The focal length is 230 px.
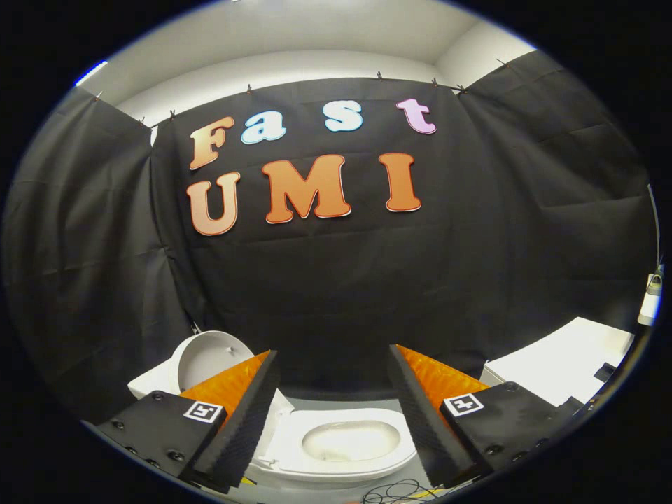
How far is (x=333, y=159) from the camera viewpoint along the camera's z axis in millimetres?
1029

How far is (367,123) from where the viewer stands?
104.3cm

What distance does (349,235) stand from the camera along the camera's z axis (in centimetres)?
103.1

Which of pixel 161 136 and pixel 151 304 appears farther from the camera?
pixel 161 136

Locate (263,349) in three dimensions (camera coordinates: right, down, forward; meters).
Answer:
(-0.396, 0.608, 1.102)

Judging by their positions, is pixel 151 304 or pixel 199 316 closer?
pixel 151 304

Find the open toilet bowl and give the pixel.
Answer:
(350,441)

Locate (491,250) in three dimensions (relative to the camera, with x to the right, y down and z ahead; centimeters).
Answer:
(80.5, -2.0, 99.1)

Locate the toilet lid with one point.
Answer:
(206, 360)

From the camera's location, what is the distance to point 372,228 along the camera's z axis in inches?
40.53

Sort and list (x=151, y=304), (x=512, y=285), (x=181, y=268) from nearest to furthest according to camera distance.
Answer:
1. (x=151, y=304)
2. (x=512, y=285)
3. (x=181, y=268)

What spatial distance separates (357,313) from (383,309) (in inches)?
4.93

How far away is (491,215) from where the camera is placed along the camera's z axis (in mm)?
995

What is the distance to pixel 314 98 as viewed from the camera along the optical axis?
106.0cm

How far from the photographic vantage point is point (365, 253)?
103.2cm

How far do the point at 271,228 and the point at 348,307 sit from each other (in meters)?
0.557

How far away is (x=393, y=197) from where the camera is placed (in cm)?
103.0

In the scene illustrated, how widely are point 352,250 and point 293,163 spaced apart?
56.5cm

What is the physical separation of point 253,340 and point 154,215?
0.984 metres

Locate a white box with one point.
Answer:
(560, 367)
